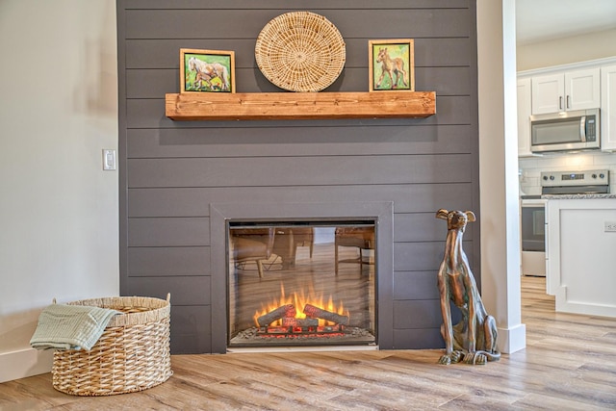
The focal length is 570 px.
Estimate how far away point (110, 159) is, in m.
2.947
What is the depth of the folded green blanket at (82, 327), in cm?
232.6
